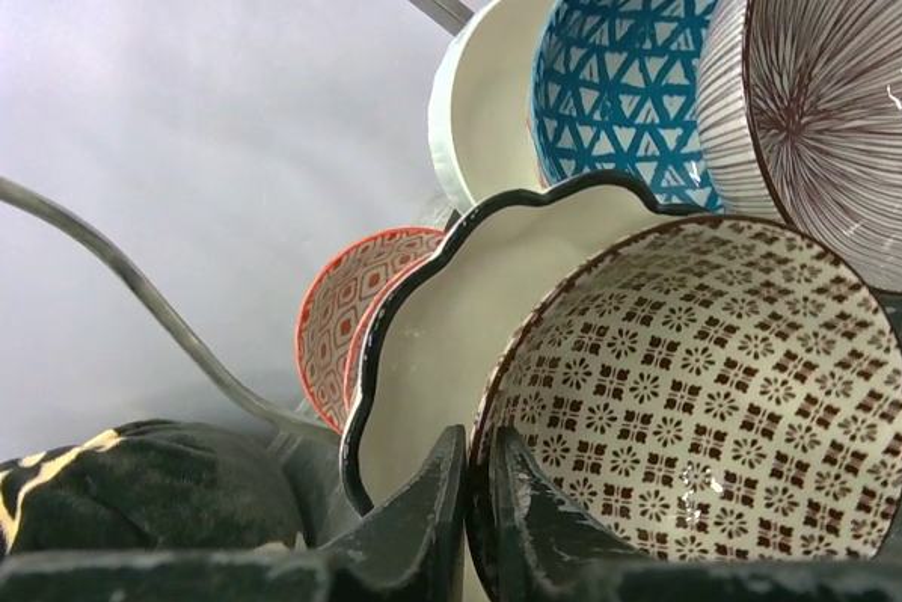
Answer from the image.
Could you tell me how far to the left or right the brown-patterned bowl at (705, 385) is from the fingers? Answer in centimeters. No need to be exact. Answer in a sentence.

Centering the tool tip on the brown-patterned bowl at (705, 385) calls for a sideways translation of 6 cm right.

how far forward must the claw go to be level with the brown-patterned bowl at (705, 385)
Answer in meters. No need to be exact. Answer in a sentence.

Along where the gripper points, the separation between its tips and the brown-patterned bowl at (705, 385) is 0.02 m.

